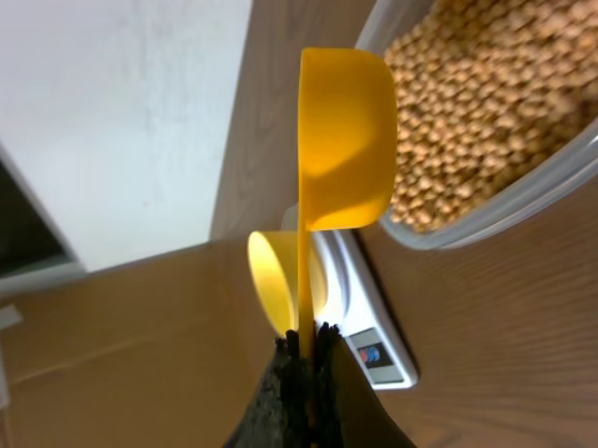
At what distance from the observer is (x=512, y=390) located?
275mm

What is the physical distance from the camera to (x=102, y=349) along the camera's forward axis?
1.07 metres

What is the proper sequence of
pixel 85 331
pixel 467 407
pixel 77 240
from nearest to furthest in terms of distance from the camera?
1. pixel 467 407
2. pixel 77 240
3. pixel 85 331

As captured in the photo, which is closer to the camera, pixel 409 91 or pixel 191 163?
pixel 409 91

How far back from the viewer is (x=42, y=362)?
102.5cm

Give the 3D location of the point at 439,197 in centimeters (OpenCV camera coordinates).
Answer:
(7.2, -1.4, 20.8)

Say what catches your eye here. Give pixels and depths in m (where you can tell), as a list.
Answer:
- cream bowl (272,280)
- white scale (371,336): 0.394 m
- yellow scoop (346,125): 0.118 m

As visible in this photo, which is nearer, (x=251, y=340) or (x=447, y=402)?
(x=447, y=402)

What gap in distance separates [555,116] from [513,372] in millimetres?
184

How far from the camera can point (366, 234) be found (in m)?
0.40

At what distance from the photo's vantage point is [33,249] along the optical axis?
3.534ft

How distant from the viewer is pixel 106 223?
93.4 centimetres

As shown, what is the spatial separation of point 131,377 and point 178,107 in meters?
0.77

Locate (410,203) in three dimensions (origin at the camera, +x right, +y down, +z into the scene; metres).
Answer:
(0.061, -0.011, 0.221)

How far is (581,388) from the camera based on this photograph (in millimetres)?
228

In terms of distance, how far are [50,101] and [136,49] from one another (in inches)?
5.82

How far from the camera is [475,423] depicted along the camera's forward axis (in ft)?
1.05

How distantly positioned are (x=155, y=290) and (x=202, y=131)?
62.4 centimetres
